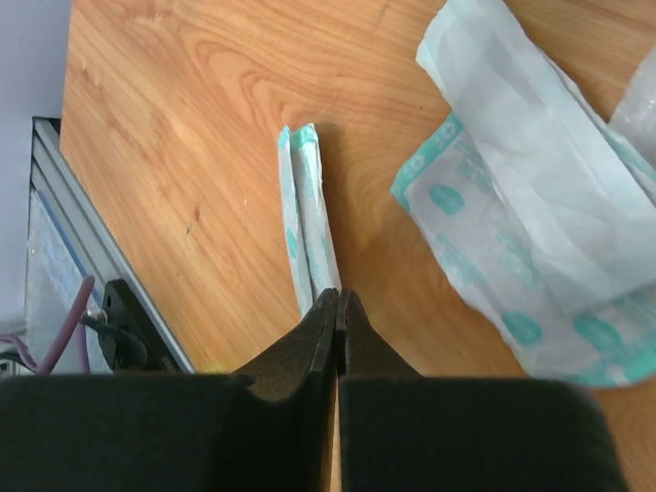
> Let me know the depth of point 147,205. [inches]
11.4
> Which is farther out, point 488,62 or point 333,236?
point 333,236
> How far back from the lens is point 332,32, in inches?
6.4
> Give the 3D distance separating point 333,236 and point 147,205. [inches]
6.6
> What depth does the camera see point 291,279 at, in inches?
7.7
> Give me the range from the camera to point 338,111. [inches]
6.5
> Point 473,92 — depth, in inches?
4.6
